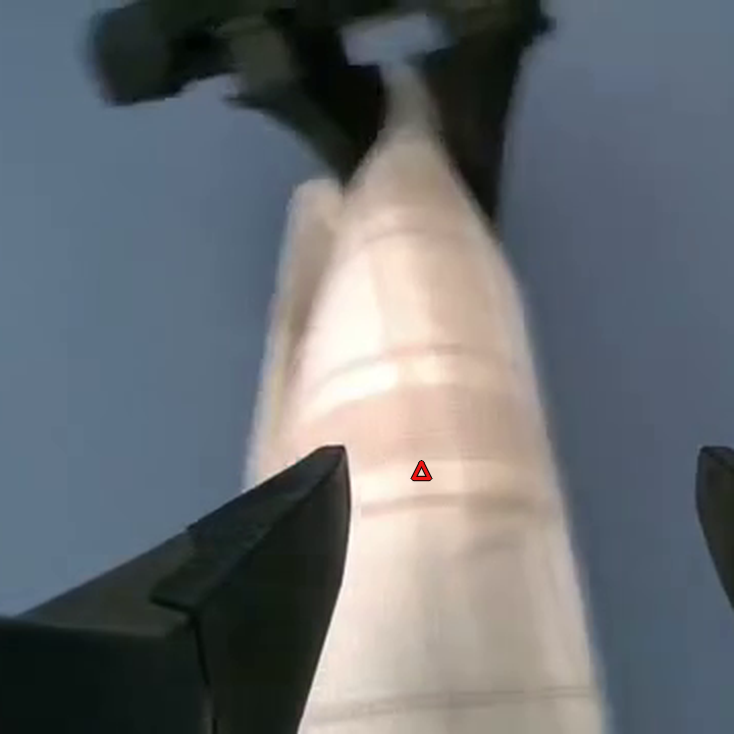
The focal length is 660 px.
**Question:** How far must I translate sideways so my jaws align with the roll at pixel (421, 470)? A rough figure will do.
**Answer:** Left: 2 centimetres

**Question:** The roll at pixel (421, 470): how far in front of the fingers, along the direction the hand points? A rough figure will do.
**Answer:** Around 5 centimetres

